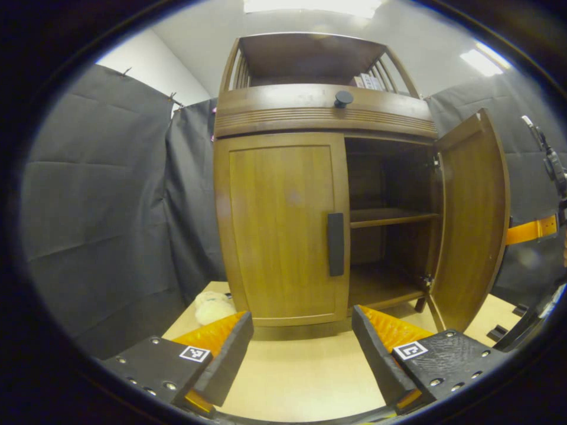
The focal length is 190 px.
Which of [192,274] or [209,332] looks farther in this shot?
[192,274]

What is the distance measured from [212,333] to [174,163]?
1216 millimetres

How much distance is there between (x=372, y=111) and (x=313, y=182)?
0.243 metres

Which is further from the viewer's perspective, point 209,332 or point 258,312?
point 258,312

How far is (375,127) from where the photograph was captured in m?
0.343

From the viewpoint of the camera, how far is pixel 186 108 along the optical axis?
1.002 m

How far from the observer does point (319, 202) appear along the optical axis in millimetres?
366

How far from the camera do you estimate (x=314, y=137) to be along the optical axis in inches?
13.63

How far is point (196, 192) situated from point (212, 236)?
1.028 ft

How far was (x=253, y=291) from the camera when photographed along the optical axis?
1.235 feet

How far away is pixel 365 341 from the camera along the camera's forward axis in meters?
0.084

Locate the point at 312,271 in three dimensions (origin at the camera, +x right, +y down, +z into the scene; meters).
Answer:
(0.060, 0.143, 0.383)

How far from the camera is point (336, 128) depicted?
0.345 metres

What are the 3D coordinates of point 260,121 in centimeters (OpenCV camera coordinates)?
(-4.8, -20.2, 33.0)

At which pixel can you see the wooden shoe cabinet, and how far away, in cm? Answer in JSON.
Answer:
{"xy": [325, 112], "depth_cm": 33.6}

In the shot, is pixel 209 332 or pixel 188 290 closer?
pixel 209 332

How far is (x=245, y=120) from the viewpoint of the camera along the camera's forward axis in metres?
0.328

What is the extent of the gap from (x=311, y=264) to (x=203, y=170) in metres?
0.949

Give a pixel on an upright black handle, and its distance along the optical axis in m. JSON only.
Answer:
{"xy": [335, 244], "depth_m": 0.362}
